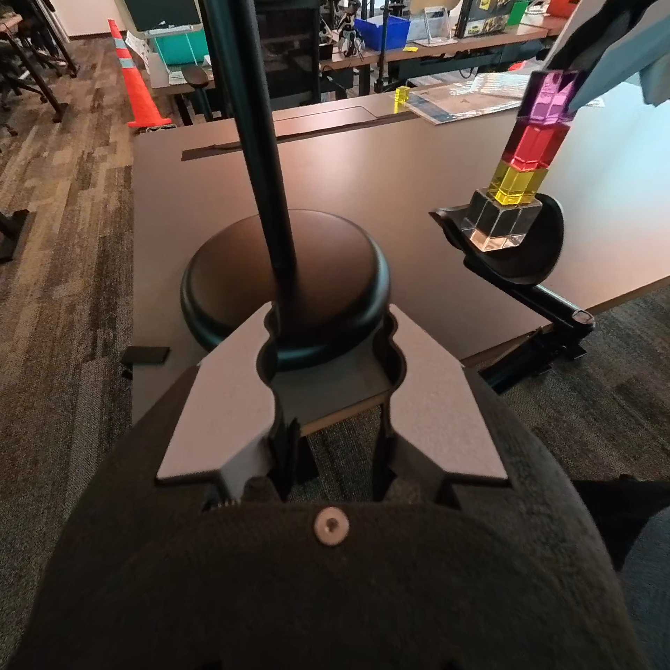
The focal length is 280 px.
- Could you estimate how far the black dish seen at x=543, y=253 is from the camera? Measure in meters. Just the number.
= 0.239
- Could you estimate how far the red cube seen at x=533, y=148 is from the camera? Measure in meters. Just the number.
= 0.193
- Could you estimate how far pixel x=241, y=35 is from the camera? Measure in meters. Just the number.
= 0.169
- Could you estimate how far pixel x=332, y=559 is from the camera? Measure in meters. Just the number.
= 0.046
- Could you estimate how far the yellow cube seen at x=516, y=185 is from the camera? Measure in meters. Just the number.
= 0.211
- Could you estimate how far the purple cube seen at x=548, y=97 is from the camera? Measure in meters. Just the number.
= 0.172
